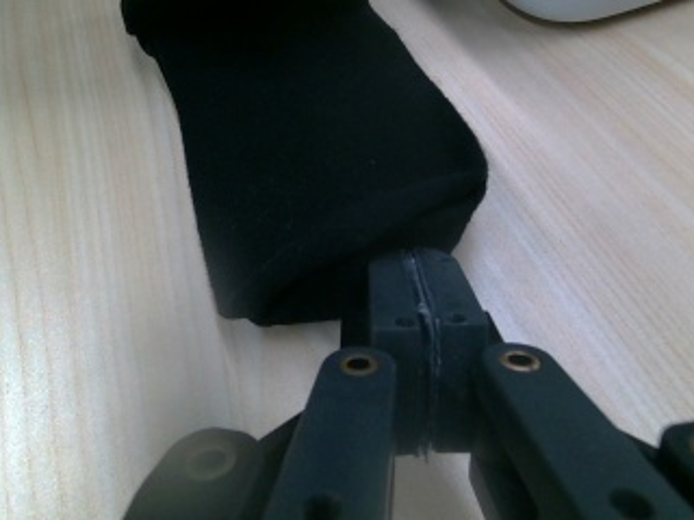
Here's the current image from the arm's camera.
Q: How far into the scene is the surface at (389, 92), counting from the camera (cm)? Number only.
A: 14.4
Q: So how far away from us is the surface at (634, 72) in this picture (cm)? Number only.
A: 15.6
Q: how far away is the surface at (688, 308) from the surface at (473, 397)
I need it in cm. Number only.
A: 7.7
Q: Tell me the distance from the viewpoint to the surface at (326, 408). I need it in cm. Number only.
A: 6.1
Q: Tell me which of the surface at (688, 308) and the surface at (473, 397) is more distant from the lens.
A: surface at (688, 308)
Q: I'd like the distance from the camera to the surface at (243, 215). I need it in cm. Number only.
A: 10.7
